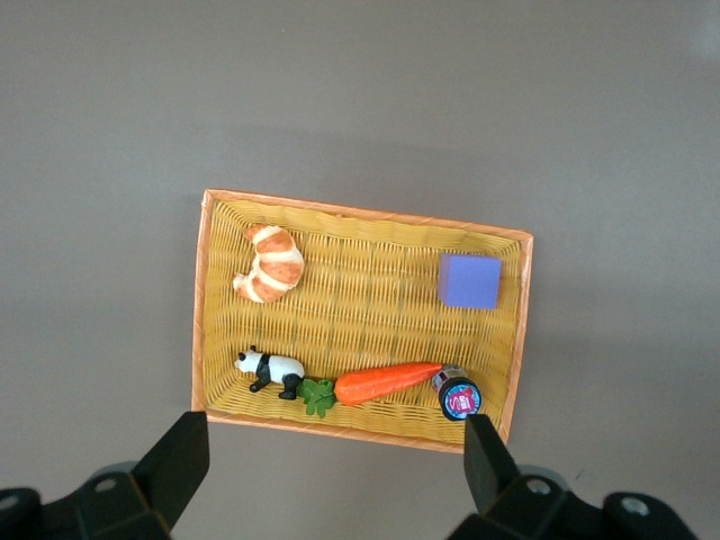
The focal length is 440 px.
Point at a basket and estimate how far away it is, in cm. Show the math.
Position in the image: (363, 308)
Endpoints: (194, 302), (522, 345)
Size in pixels = sqrt((522 - 194)^2 + (345 - 302)^2) = 331 px
Real size ≈ 39.9 cm
Depth = focal length * real size / size in pixels = 440 * 39.9 / 331 = 53.0 cm
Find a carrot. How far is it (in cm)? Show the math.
Position in the image: (356, 387)
Endpoints: (334, 392), (438, 371)
Size in pixels = sqrt((438 - 334)^2 + (392 - 371)^2) = 106 px
Real size ≈ 13.9 cm
Depth = focal length * real size / size in pixels = 440 * 13.9 / 106 = 57.7 cm
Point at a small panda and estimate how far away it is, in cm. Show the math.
Position in the image: (281, 370)
Endpoints: (235, 363), (298, 384)
Size in pixels = sqrt((298 - 235)^2 + (384 - 363)^2) = 66 px
Real size ≈ 8.6 cm
Depth = focal length * real size / size in pixels = 440 * 8.6 / 66 = 57.3 cm
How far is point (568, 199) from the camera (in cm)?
57.8
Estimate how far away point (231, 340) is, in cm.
58.1
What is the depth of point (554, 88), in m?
0.56
